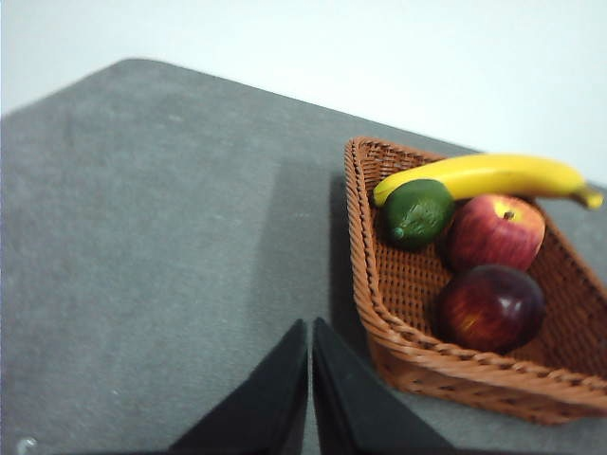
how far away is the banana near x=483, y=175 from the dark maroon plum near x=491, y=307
Around 18.2 centimeters.

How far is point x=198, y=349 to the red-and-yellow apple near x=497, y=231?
approx 23.3 centimeters

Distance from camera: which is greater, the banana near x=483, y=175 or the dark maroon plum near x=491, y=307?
My answer is the banana.

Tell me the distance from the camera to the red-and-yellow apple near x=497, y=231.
The red-and-yellow apple near x=497, y=231 sits about 33.1 centimeters away.

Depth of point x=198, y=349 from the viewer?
Point x=198, y=349 sits about 25.1 centimeters away.

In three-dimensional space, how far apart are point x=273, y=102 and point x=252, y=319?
Close to 46.0 centimeters.

